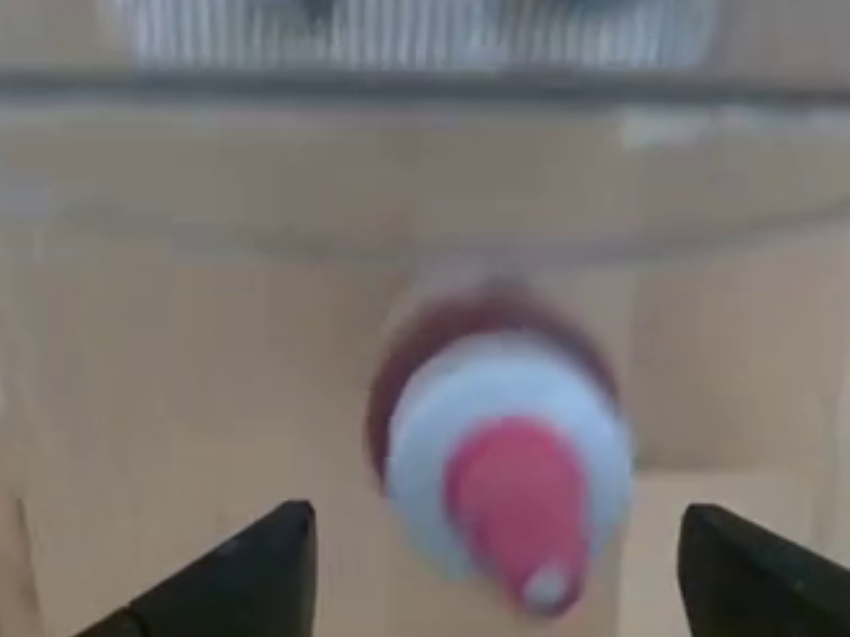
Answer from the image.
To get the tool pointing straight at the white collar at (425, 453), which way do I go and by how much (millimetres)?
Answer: 10 millimeters left, then 21 millimeters up.
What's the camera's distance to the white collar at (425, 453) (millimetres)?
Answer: 92 millimeters.
